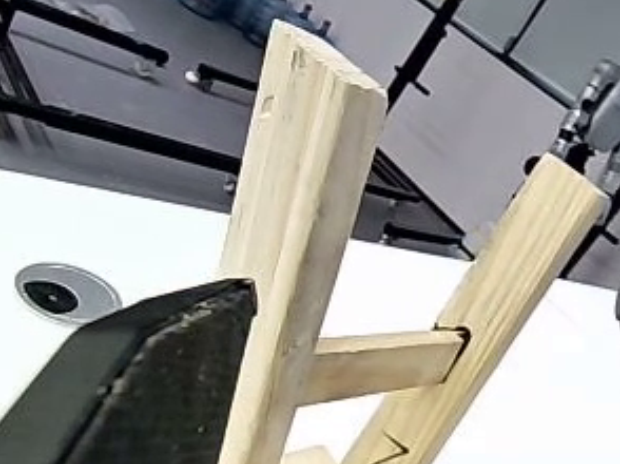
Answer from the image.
Input: How far is the upright legs @ (x=283, y=330) away from the point at (x=365, y=448)?
Options: 74 millimeters | 16 millimeters | 34 millimeters | 159 millimeters
Output: 159 millimeters
Input: Tell me the distance from the viewpoint to the point at (x=273, y=313).
Options: 188 millimeters | 90 millimeters
Output: 188 millimeters
Input: depth check: the point at (x=34, y=292) vs the upright legs @ (x=283, y=330), which is farther
Options: the point at (x=34, y=292) | the upright legs @ (x=283, y=330)
Output: the point at (x=34, y=292)
Input: Range to the point at (x=287, y=220)?
Options: 176 millimeters | 32 millimeters | 56 millimeters | 99 millimeters
Output: 176 millimeters
Input: dist the point at (x=287, y=220) to the point at (x=378, y=443)?
Options: 182 millimeters | 103 millimeters
Output: 182 millimeters
Input: Would the point at (x=365, y=448) be more than 490 millimeters from the camera in this shot?
Options: No | Yes
Output: No
